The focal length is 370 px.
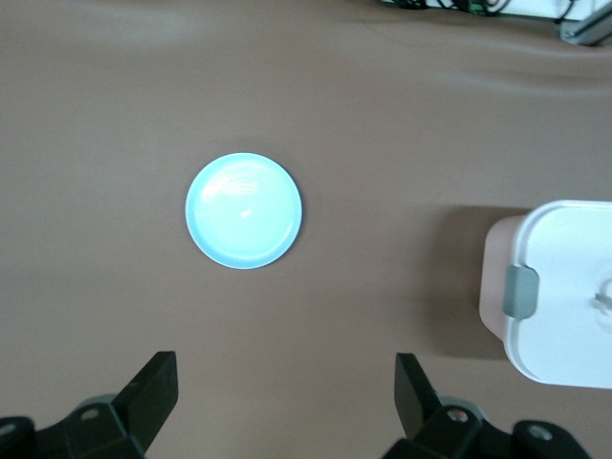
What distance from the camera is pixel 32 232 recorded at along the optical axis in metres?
0.613

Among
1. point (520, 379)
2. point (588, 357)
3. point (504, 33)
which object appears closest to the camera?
point (588, 357)

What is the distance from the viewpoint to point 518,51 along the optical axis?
595 millimetres

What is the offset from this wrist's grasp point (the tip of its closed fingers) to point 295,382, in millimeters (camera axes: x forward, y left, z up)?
(467, 12, -193)

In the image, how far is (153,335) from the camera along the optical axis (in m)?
0.625

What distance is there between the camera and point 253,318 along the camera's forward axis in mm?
624

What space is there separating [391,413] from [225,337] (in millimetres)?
315

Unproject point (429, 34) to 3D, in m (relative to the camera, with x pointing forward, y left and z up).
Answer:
(0.593, -0.195, 0.321)

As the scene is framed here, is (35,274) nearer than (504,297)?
No

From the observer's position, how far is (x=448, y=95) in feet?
1.968

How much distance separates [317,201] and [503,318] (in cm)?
32.4

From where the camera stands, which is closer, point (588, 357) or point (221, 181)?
point (588, 357)

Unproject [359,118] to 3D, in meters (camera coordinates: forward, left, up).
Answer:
(0.602, -0.081, 0.188)

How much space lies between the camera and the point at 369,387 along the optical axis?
63.2 cm

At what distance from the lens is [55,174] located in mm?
607

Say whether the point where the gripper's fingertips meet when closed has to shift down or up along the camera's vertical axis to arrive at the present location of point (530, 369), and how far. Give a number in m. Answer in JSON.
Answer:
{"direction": "down", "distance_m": 0.112}

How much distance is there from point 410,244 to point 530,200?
21.2 cm

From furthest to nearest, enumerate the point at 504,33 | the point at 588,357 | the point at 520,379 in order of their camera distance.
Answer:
the point at 520,379 → the point at 504,33 → the point at 588,357

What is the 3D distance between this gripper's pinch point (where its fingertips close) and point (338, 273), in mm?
459

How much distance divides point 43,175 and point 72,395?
0.377 m

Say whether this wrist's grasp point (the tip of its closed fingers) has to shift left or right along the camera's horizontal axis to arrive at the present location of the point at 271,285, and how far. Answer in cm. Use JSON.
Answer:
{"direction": "left", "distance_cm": 5.3}

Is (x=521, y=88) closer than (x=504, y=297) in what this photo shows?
No

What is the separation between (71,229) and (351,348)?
51.0 cm

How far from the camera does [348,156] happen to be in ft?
1.988

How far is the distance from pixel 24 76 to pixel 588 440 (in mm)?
1129

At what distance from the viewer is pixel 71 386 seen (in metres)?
0.631

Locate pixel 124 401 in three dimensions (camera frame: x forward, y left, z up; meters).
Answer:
(0.116, 0.058, -0.053)
